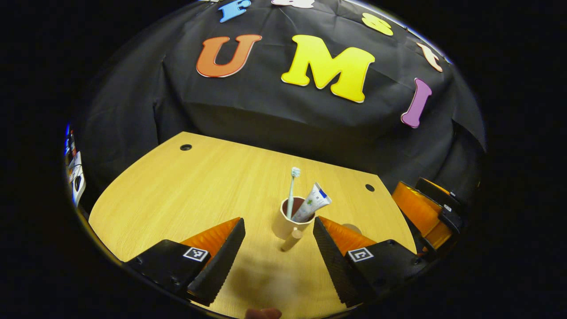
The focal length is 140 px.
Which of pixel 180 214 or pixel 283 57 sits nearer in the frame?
pixel 180 214

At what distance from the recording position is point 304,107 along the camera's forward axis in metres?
0.521

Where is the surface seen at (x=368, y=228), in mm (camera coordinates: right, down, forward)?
(262, 227, 328)

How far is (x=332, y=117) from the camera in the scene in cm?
52.9

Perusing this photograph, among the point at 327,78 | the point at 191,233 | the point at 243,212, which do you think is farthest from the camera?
the point at 327,78

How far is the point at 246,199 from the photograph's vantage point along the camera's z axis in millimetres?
351

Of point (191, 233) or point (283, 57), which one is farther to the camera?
point (283, 57)

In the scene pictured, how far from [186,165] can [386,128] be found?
2.676 ft

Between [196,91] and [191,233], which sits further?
[196,91]

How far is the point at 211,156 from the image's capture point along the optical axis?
470 millimetres

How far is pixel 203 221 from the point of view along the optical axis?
258 millimetres

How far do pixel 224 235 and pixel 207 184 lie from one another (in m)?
0.304

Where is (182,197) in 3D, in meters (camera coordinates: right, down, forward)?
(-0.259, 0.103, 0.288)

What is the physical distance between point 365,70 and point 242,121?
0.588m

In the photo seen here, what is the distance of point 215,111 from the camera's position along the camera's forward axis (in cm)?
53.9

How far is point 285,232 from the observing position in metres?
0.251

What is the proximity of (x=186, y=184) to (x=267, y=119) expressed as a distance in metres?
0.410

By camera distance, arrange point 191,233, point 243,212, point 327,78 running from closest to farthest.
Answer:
1. point 191,233
2. point 243,212
3. point 327,78

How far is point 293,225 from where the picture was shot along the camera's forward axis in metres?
0.230

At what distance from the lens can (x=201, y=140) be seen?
1.766ft

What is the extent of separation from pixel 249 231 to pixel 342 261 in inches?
10.14

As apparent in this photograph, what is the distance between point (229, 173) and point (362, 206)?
1.503 feet

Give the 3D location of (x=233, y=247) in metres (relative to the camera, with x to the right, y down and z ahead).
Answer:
(-0.043, 0.086, 0.099)
